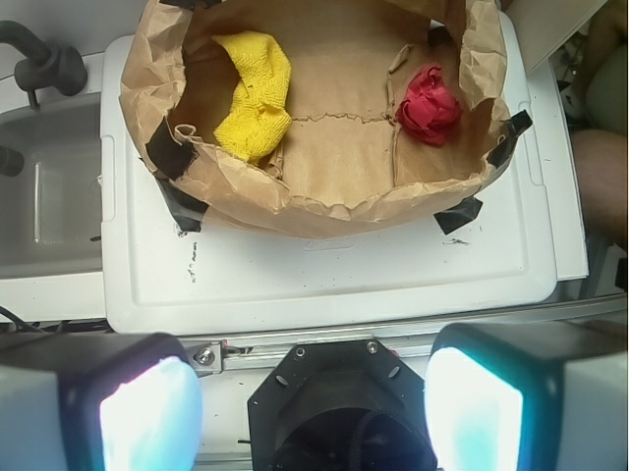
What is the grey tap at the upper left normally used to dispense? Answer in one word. Water
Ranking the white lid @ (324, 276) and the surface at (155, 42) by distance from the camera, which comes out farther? Looks like the white lid @ (324, 276).
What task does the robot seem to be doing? Sorting items in a paper bag
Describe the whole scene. The camera looks down on an open brown paper bag held with black tape on a white plastic surface, with a yellow cloth and a crumpled red item inside. A grey sink and tap are on the left, and part of a person shows at the right edge. Two gripper fingers with a bluish glow and a black mount are at the bottom.
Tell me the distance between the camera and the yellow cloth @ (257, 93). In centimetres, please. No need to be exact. Depth: 26 cm.
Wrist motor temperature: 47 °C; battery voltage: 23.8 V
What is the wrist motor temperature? 47 °C
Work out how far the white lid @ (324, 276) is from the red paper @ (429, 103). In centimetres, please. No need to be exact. Roughly 17 cm.
